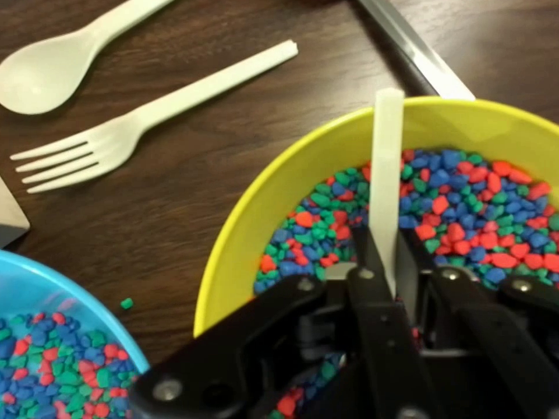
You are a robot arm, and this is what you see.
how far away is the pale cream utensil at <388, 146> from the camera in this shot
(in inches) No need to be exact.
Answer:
6 inches
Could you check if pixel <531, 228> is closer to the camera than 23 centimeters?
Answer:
yes
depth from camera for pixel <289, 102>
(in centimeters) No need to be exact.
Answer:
23 centimeters
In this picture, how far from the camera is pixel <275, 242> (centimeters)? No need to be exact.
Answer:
19 centimeters
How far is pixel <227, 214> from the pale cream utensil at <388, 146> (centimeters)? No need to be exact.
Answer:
9 centimeters
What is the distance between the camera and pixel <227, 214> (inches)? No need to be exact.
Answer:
9 inches
